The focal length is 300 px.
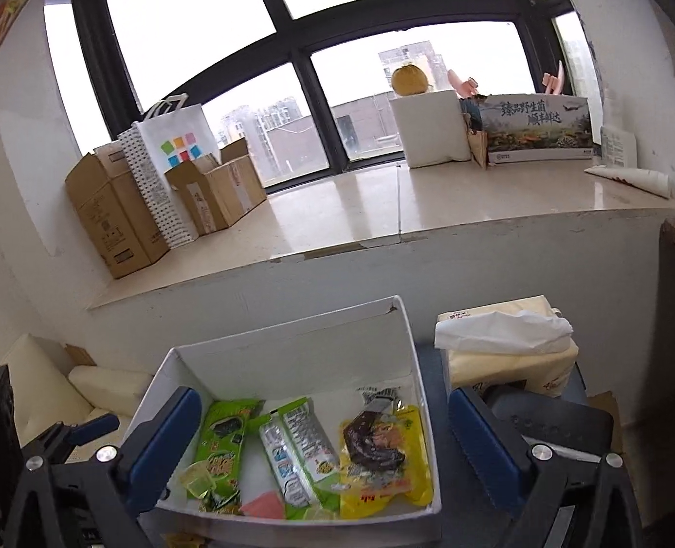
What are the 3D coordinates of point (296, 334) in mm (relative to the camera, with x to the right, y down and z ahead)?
(-44, 64, 311)

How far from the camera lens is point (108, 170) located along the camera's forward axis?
1.968 ft

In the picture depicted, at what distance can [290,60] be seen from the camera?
732 millimetres

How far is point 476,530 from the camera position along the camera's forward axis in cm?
16.3

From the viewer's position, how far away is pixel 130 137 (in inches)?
24.16

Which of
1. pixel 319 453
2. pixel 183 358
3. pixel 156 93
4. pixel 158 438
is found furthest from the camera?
pixel 156 93

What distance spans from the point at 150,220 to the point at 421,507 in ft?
2.928

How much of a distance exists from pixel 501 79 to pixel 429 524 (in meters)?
1.022

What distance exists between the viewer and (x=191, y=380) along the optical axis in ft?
1.136

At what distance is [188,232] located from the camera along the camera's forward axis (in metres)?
0.767

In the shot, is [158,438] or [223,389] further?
[223,389]

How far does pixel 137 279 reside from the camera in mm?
673

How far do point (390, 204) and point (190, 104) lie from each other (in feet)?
2.764

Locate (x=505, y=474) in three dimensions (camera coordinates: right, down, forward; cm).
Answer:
(4.8, 5.3, 5.9)

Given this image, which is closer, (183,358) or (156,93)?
(183,358)

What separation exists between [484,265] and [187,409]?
390mm

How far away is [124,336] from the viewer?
0.663m

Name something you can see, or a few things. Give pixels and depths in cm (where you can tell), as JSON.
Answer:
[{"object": "tissue pack", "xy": [507, 352], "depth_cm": 21.7}, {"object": "cream cushion", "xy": [103, 386], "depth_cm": 73.2}, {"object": "white foam box", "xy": [434, 128], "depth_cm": 61.7}, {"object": "pale window ledge", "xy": [376, 211]}]
